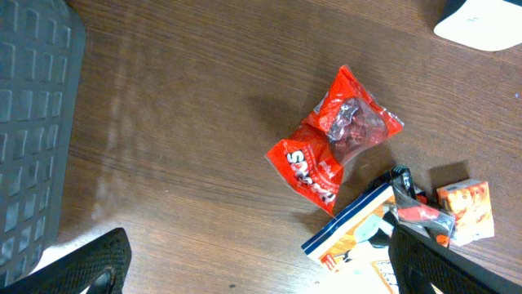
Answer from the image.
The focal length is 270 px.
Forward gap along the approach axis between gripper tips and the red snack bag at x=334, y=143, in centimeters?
It's 21 cm.
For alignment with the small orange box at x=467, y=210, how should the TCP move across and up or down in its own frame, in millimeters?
Move the gripper 259 mm to the right and 143 mm down.
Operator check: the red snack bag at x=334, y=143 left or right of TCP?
Going by the photo, right.
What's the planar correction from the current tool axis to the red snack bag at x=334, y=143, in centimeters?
In the tool frame, pointing the fingers straight at the red snack bag at x=334, y=143 calls for a shift of 9 cm to the right and 6 cm down.
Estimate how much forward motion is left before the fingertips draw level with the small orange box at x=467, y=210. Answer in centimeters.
Roughly 19 cm.
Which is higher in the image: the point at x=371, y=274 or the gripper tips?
The gripper tips are higher in the image.
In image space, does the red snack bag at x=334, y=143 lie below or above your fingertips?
The red snack bag at x=334, y=143 appears above the fingertips in the photo.
